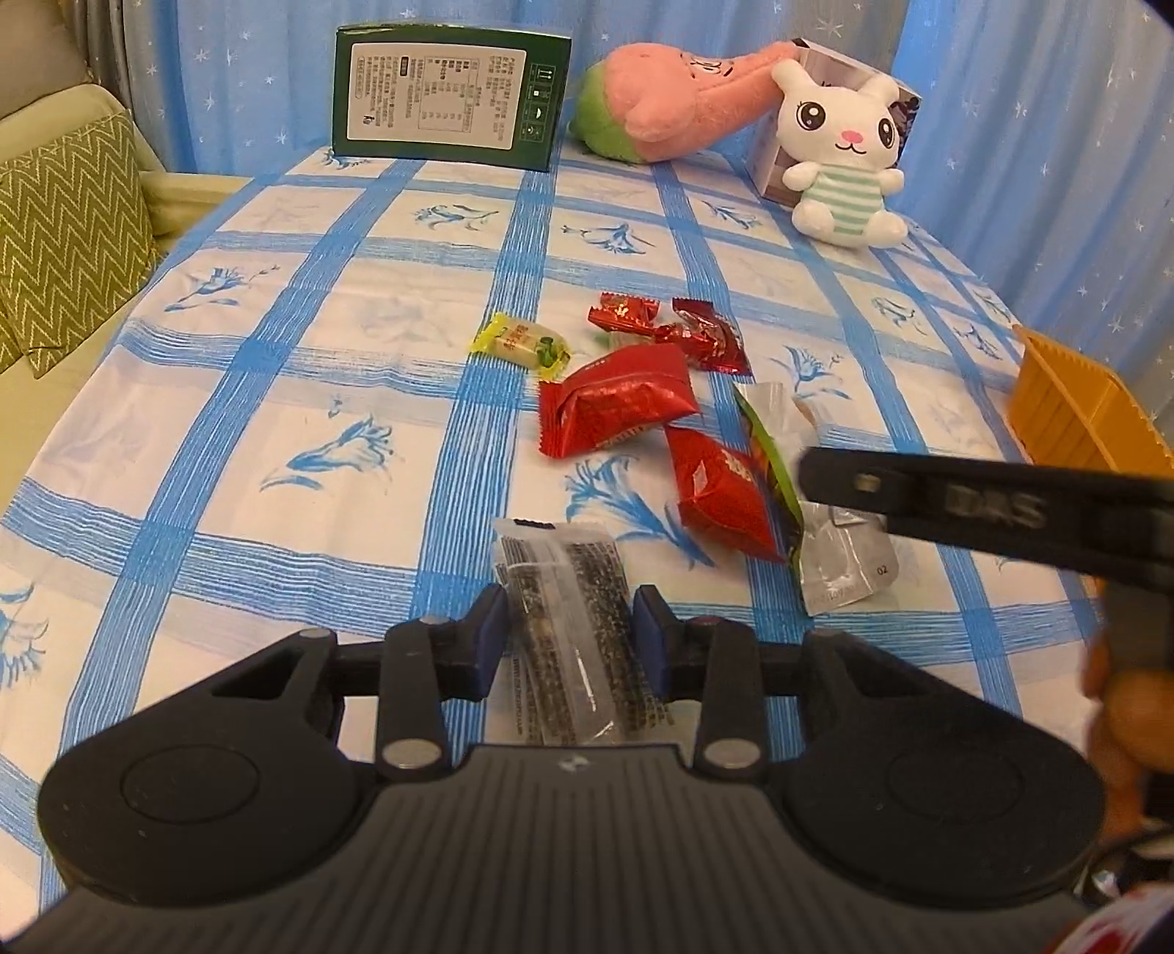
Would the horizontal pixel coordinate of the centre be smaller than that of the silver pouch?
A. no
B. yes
B. yes
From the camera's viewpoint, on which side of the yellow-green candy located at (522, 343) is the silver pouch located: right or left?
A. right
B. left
A. right
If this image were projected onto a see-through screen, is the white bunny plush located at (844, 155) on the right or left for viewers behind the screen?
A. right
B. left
B. left
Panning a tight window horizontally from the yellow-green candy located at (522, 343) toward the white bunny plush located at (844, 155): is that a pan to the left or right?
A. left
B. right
B. right
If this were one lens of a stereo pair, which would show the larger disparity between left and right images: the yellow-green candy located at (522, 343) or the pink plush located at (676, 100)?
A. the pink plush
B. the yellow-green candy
B. the yellow-green candy
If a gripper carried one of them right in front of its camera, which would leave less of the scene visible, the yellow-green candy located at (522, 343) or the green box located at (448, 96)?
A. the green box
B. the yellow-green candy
A. the green box
